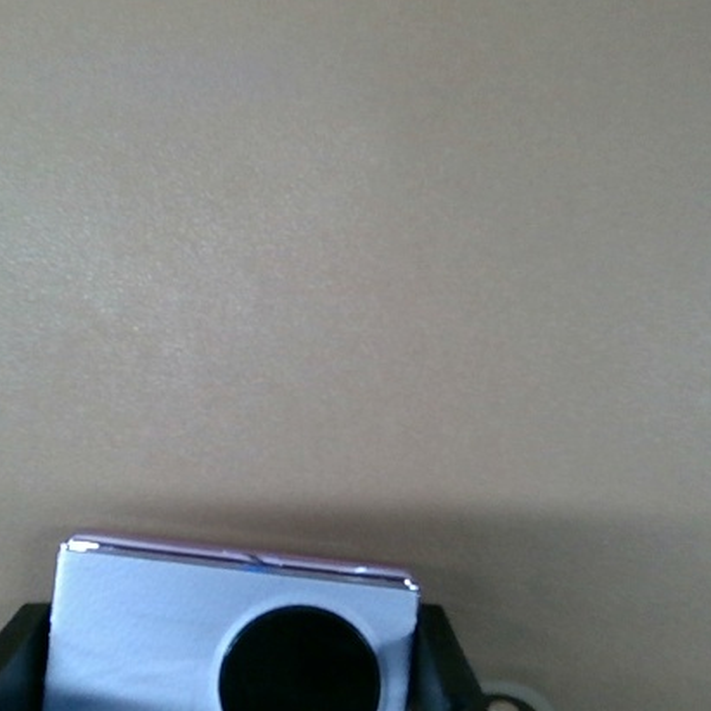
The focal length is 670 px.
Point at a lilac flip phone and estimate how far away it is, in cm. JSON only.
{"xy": [229, 677], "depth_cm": 12.9}
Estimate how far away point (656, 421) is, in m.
0.158
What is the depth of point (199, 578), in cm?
13.3
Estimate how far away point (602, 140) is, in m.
0.162
